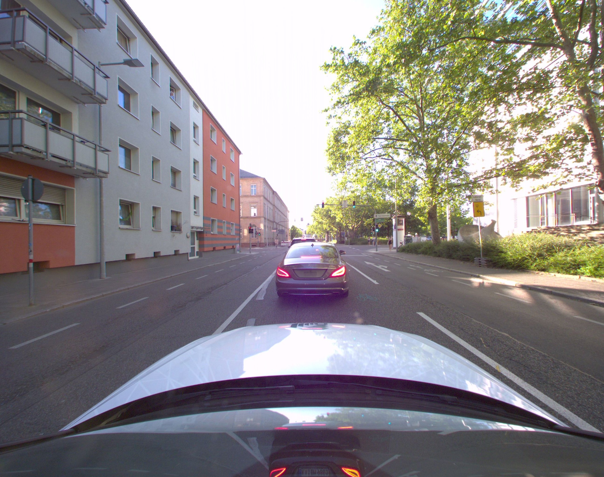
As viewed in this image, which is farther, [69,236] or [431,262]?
[431,262]

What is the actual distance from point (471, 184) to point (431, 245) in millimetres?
4691

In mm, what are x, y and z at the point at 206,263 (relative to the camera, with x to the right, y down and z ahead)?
(-6752, 1737, 15298)

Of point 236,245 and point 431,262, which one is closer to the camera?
point 431,262

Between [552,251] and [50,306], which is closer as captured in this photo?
[50,306]

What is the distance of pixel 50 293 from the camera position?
22.3 feet

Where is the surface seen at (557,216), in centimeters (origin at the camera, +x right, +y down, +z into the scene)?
(2342, -190, 2108)

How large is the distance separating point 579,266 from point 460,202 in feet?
38.1

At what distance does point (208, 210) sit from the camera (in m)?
19.2

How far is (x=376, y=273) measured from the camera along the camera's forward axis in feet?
32.4

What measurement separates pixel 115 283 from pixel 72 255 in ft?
5.75

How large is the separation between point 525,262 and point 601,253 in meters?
2.16

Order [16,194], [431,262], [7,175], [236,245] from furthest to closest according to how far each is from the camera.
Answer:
1. [236,245]
2. [431,262]
3. [16,194]
4. [7,175]

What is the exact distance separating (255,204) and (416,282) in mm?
40384

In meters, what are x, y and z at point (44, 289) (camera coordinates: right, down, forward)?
(-8.36, 1.64, 7.21)

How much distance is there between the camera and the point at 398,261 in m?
15.2

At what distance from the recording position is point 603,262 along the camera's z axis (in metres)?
6.77

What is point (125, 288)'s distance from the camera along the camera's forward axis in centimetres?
761

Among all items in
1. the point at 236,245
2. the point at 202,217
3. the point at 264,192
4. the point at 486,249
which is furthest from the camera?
the point at 264,192

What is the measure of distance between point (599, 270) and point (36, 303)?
15.8 m

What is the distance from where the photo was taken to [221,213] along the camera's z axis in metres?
21.9

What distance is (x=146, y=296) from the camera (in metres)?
6.56

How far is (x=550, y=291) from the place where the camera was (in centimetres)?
636
